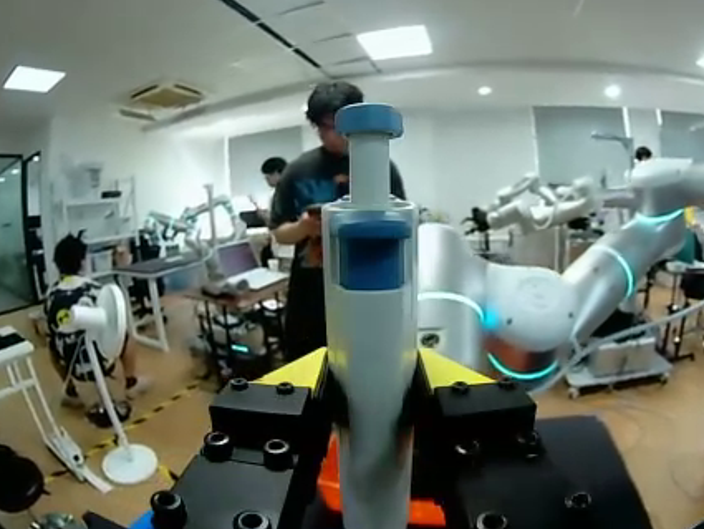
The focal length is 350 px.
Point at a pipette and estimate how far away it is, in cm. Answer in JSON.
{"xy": [370, 304], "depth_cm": 9.1}
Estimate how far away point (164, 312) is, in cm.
363.2
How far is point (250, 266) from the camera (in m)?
2.342
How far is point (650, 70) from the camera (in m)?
2.813
